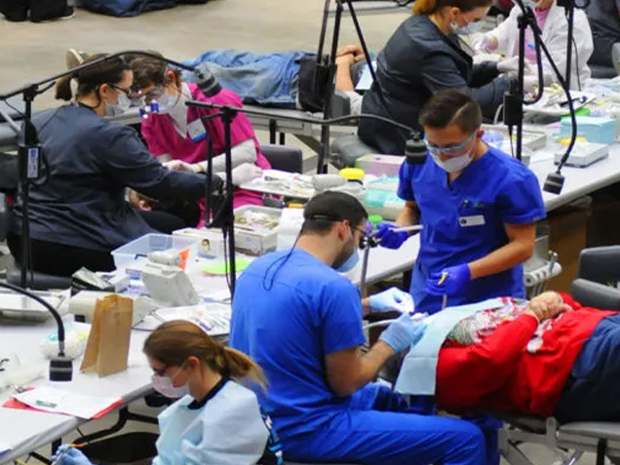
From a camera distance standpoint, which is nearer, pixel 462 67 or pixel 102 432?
pixel 102 432

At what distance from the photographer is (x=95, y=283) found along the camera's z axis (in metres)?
9.92

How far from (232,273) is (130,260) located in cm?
123

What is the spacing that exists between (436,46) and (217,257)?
7.58ft

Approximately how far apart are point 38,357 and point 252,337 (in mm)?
1091

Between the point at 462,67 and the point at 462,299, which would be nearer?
the point at 462,299

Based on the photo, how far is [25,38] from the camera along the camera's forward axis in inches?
930

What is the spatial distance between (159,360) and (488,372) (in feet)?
4.05

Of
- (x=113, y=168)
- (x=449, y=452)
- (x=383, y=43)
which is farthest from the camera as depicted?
(x=383, y=43)

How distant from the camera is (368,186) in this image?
12.1 meters

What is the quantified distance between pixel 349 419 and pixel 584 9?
796cm

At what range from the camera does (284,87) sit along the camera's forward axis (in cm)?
1495

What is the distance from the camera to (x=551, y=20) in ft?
48.8

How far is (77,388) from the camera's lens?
8.69 meters

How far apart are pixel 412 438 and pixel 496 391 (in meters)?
0.38

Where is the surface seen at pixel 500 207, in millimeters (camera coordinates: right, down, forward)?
(606, -81, 9727)

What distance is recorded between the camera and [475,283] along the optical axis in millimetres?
9843

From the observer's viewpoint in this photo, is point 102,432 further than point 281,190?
No

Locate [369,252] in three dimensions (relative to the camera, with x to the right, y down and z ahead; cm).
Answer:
(21, 7, 1086)

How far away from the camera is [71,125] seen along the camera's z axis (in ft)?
36.7

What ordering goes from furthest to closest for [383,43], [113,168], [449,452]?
[383,43] > [113,168] > [449,452]

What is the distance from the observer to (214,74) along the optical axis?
49.0 feet

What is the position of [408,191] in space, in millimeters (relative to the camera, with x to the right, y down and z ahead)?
(334, -138, 10326)
